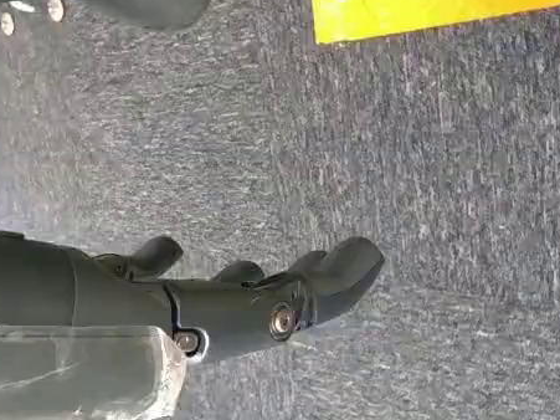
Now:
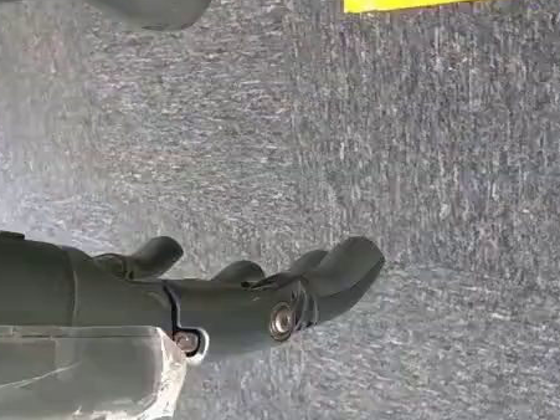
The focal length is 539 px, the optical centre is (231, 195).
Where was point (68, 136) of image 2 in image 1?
[52, 175]
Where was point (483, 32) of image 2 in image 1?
[449, 57]
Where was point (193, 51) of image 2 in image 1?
[172, 87]
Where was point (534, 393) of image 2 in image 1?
[524, 410]
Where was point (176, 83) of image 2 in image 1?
[157, 119]
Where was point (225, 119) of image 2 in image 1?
[206, 152]
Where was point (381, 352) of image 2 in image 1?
[371, 377]
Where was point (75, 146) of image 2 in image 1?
[58, 185]
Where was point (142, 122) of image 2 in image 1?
[124, 158]
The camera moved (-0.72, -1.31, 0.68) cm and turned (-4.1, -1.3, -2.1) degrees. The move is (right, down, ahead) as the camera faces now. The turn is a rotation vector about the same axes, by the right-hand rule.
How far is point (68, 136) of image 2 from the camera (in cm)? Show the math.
In image 1: (52, 175)
Lens distortion: small
Corrected for the turn = (52, 175) rotated by (4.1, 1.3, 2.1) degrees = (66, 130)
Shift in y = 130 - 136 = -6 px, too small to triangulate
Depth ≈ 121.8 cm
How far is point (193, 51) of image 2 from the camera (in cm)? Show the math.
In image 1: (172, 87)
Lens distortion: small
Corrected for the turn = (172, 87) rotated by (4.1, 1.3, 2.1) degrees = (188, 45)
Shift in y = 45 - 51 = -6 px, too small to triangulate
Depth ≈ 87.1 cm
